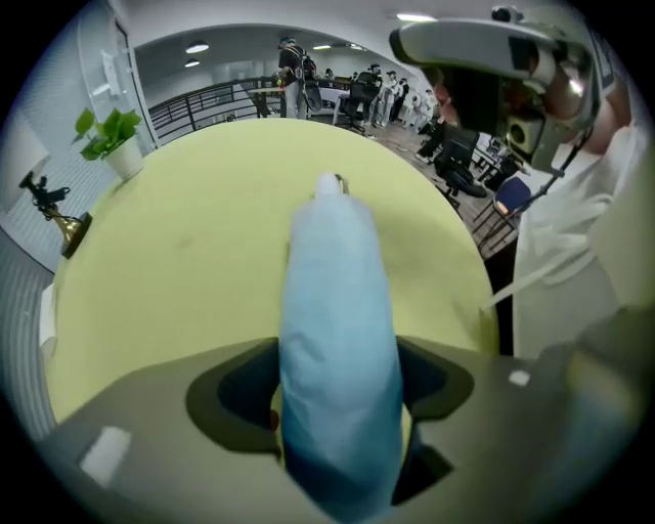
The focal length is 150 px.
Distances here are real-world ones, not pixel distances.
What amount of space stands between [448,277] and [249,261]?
0.229 metres

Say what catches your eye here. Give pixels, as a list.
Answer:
- umbrella [337,306]

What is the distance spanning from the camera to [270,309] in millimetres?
123

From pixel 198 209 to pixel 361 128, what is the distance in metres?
3.787

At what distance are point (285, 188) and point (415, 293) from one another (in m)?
0.211

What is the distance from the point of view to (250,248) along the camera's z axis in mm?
148

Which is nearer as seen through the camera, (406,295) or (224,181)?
(406,295)

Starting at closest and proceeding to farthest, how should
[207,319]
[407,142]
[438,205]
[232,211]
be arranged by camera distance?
[207,319], [232,211], [438,205], [407,142]

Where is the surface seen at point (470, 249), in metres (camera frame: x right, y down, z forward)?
(0.226, -0.021, 0.200)

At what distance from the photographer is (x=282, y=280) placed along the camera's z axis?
13.6 cm

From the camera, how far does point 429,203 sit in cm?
23.9

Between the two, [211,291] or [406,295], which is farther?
[406,295]

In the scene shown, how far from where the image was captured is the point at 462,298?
153 mm

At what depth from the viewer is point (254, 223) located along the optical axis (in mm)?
164

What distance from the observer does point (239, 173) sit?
21.2cm

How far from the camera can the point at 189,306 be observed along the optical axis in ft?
0.359

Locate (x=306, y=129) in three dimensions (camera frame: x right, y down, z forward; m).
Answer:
(-0.067, -0.369, 0.346)

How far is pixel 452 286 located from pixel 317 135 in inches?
16.95
